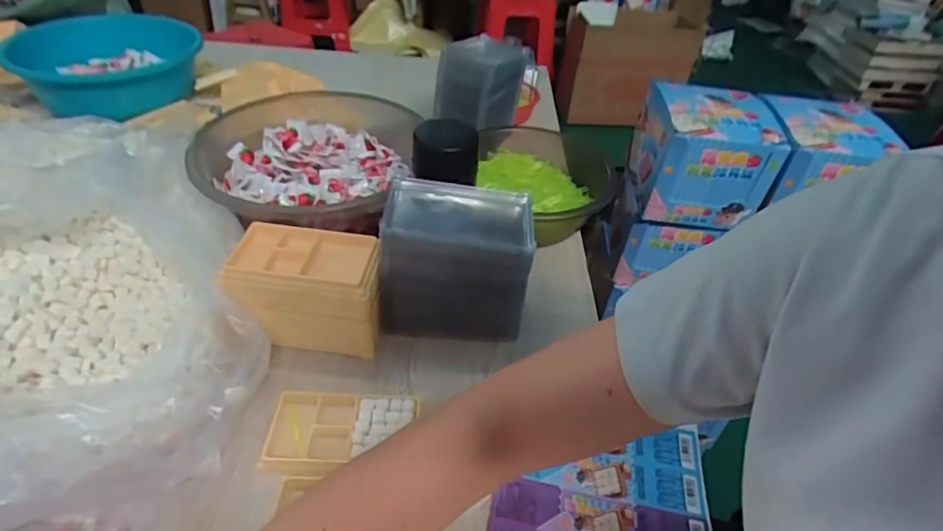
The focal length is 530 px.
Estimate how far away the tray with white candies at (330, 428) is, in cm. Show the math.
Endpoints: (277, 406), (419, 413)
True span ≈ 12.5 cm
Span in the image = sqrt((419 - 277)^2 + (413 - 406)^2) = 142 px
Depth = focal length * true span / span in the image = 530 * 12.5 / 142 = 46.7 cm
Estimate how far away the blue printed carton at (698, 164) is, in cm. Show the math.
Endpoints: (629, 152), (790, 152)
True span ≈ 22.3 cm
Span in the image = 790 - 629 = 161 px
Depth = focal length * true span / span in the image = 530 * 22.3 / 161 = 73.4 cm
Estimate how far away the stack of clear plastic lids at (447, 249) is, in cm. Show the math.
Endpoints: (456, 184), (456, 339)
True span ≈ 15.6 cm
Span in the image = 339 - 184 = 155 px
Depth = focal length * true span / span in the image = 530 * 15.6 / 155 = 53.3 cm
